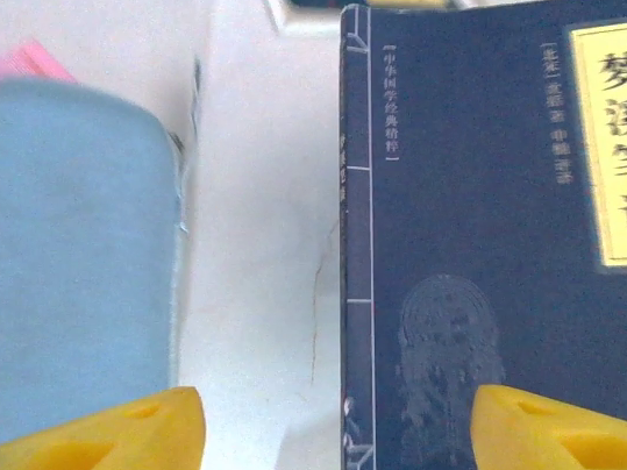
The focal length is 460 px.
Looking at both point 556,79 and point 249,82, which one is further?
point 249,82

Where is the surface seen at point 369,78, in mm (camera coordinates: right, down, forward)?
(22, -60, 176)

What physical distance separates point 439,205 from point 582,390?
74 millimetres

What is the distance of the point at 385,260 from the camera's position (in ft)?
0.523

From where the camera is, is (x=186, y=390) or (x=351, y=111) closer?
(x=186, y=390)

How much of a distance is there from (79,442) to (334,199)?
0.228 m

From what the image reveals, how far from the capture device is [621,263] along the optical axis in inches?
5.68

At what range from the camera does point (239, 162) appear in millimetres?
258

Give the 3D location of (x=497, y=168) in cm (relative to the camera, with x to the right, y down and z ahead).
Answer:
(6.6, -2.4, 16.1)

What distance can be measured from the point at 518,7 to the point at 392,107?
63mm

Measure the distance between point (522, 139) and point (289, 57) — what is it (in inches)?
7.07

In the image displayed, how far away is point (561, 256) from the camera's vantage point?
0.488 feet

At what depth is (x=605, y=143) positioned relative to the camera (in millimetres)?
154

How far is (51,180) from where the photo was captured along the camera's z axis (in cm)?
17.2

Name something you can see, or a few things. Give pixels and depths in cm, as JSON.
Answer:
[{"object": "dark blue book", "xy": [515, 264], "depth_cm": 15.1}, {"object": "grey-blue pencil case", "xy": [62, 264], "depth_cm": 16.7}]

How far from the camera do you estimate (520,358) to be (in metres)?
0.143

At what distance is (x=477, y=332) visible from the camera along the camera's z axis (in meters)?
0.148

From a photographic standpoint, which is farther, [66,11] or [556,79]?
[66,11]
